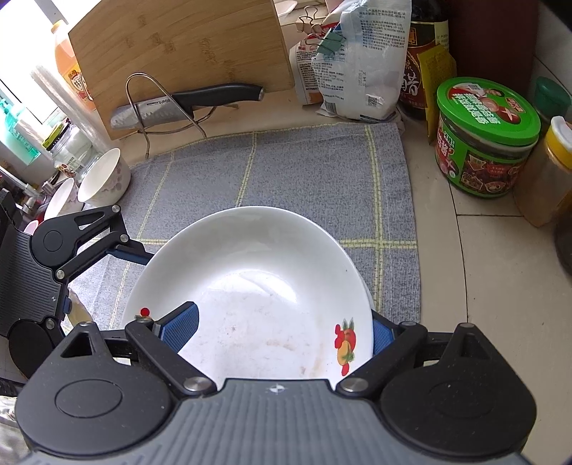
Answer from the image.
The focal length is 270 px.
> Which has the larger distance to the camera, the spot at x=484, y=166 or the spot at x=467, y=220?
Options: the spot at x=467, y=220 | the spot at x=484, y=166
the spot at x=467, y=220
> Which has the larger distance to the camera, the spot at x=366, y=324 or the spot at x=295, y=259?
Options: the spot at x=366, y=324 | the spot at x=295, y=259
the spot at x=295, y=259
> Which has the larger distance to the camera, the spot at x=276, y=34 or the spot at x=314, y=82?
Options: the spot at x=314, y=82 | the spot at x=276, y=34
the spot at x=314, y=82
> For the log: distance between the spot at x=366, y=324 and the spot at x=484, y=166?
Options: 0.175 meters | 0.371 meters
0.175 meters
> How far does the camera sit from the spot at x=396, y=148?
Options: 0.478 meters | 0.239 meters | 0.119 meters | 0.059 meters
0.239 meters
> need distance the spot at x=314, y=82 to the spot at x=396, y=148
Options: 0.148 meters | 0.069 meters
0.148 meters
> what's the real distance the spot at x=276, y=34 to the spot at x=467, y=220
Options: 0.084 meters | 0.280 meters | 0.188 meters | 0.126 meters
0.280 meters
